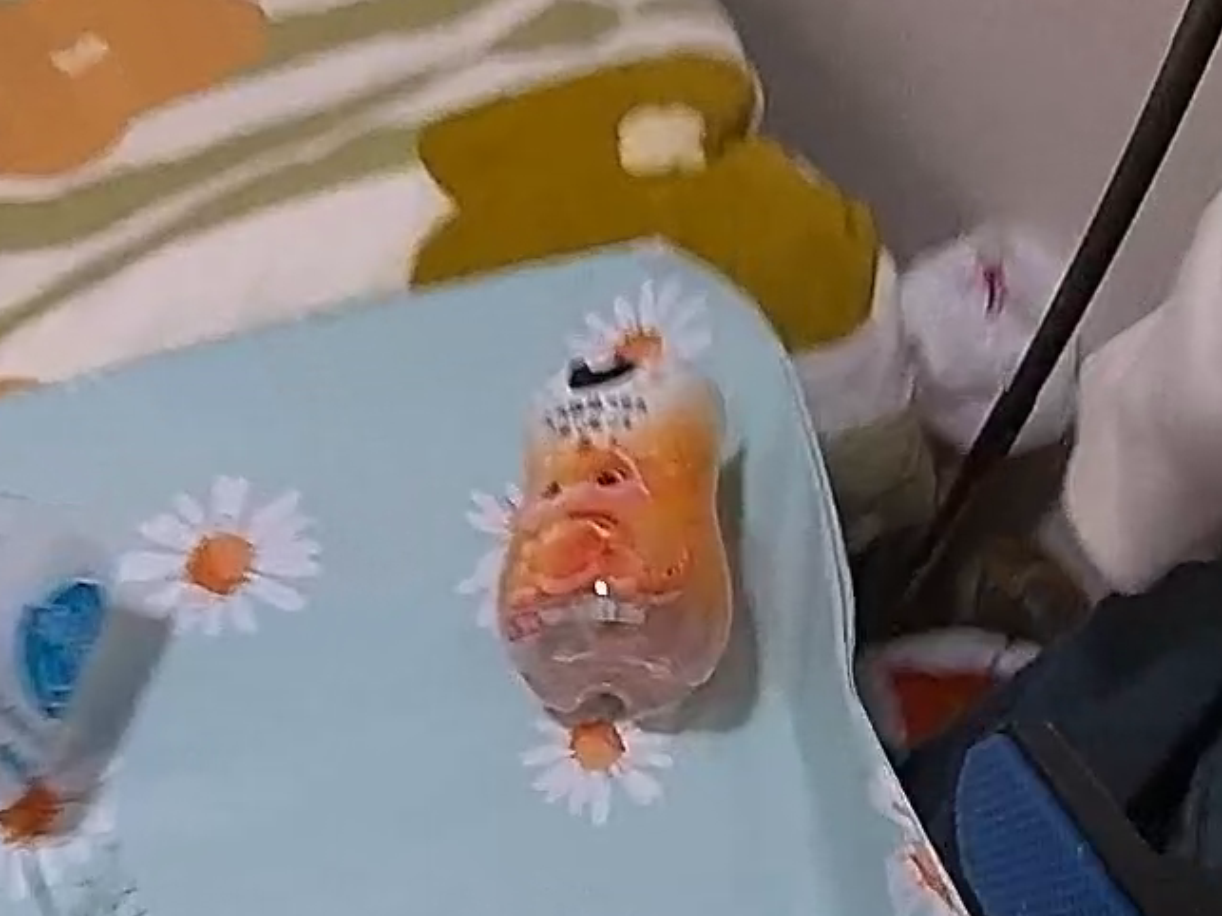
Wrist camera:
Q: If the white cup at (x=14, y=629) and the orange cup at (x=622, y=563) swapped places, on which side of the orange cup at (x=622, y=563) would the white cup at (x=14, y=629) then be in the image, left or right?
A: right
Q: If the white cup at (x=14, y=629) were moved slightly rightward in the frame, would it get farther from the orange cup at (x=622, y=563) in the image?
A: no
